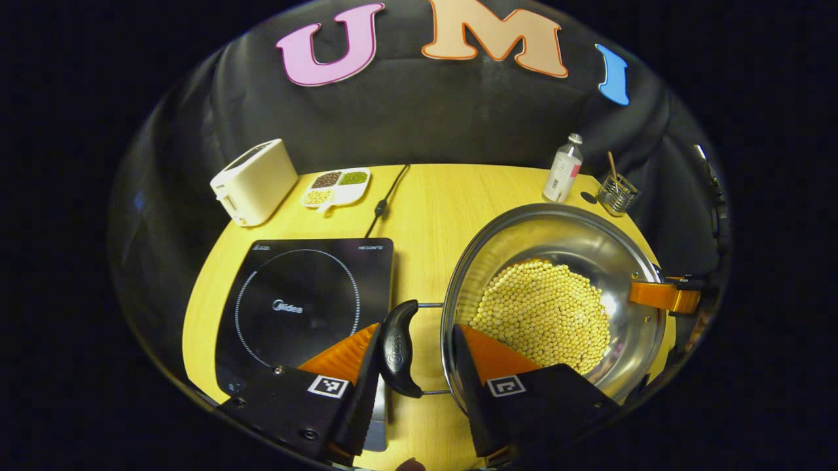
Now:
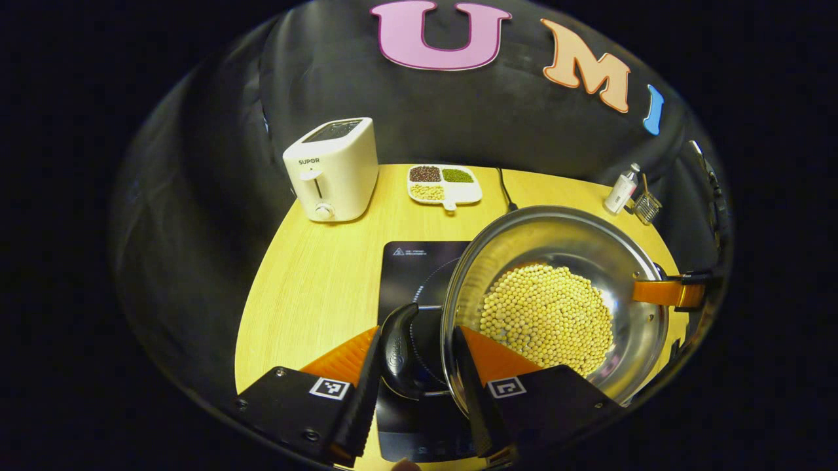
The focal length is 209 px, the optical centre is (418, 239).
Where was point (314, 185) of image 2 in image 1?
[228, 201]
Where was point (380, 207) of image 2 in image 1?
[282, 212]
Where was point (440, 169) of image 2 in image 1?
[343, 173]
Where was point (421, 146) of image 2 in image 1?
[335, 153]
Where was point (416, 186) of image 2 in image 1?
[312, 192]
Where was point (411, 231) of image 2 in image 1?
[291, 232]
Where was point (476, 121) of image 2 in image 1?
[372, 121]
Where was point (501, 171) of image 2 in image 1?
[408, 167]
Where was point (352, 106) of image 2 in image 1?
[278, 127]
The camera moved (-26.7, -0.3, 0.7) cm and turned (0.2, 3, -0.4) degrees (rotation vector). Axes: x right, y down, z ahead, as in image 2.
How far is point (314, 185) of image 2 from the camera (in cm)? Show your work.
Match in image 1: (228, 201)
Lens distortion: too large to triangulate
Estimated depth ≈ 28.4 cm
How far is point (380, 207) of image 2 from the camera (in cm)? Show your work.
Match in image 1: (282, 212)
Lens distortion: too large to triangulate
Estimated depth ≈ 39.4 cm
